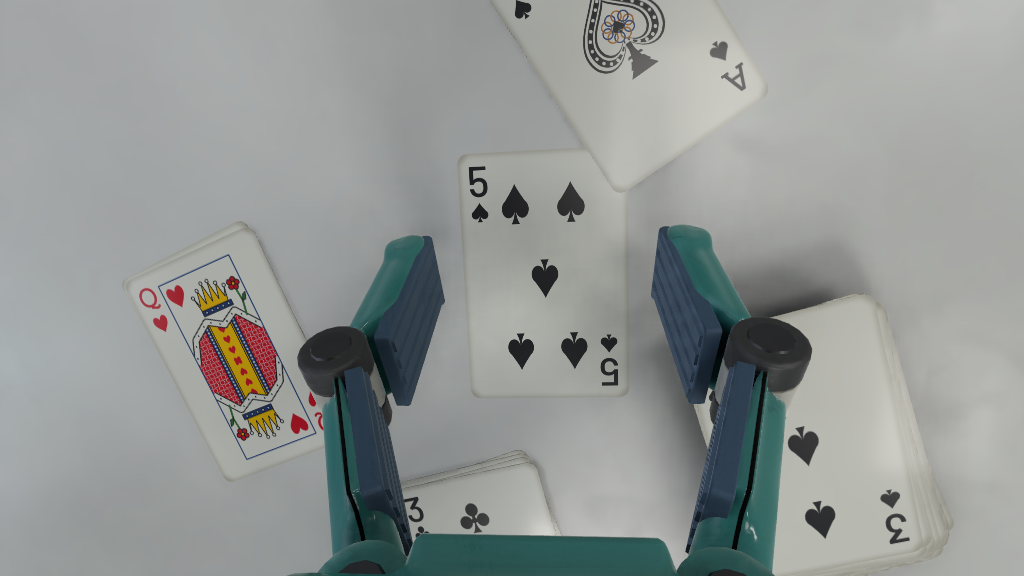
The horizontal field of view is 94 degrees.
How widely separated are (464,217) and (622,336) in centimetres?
7.0

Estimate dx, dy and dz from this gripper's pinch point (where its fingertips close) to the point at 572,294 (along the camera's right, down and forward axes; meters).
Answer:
(0.012, 0.003, 0.033)

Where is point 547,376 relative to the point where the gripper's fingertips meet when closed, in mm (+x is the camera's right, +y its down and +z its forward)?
(4, 33, 39)

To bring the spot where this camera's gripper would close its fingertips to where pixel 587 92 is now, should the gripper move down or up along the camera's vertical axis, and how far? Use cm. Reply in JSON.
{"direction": "up", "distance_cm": 6.4}

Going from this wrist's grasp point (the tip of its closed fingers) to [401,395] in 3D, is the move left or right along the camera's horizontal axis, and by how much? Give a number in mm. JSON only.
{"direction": "left", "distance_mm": 36}

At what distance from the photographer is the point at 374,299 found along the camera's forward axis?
11.6 centimetres

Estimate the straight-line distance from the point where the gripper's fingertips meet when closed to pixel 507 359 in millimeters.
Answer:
48

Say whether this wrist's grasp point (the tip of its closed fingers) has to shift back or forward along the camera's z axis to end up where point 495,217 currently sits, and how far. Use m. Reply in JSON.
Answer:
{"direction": "forward", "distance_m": 0.031}

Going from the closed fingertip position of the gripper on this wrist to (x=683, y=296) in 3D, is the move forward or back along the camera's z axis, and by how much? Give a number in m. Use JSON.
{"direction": "back", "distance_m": 0.024}

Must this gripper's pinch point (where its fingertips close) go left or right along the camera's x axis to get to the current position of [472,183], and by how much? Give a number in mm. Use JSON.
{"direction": "left", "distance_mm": 23}

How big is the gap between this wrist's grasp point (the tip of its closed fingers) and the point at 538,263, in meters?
0.033

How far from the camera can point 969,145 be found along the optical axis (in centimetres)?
15.1

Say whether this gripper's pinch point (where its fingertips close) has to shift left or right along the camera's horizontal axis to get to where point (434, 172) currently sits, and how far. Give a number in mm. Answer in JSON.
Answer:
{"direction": "left", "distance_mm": 36}

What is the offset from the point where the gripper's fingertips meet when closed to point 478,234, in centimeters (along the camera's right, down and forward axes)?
(-2.1, -1.8, 3.3)

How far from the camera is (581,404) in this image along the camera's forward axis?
17.6 centimetres

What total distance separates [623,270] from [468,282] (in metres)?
0.055

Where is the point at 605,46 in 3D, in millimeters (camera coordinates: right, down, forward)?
(30, -79, 155)

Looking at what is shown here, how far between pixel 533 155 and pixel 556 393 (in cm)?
8.5

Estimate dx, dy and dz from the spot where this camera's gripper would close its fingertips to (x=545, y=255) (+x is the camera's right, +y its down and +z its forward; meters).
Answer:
(0.003, -0.011, 0.032)

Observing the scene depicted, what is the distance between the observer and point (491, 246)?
0.554 feet
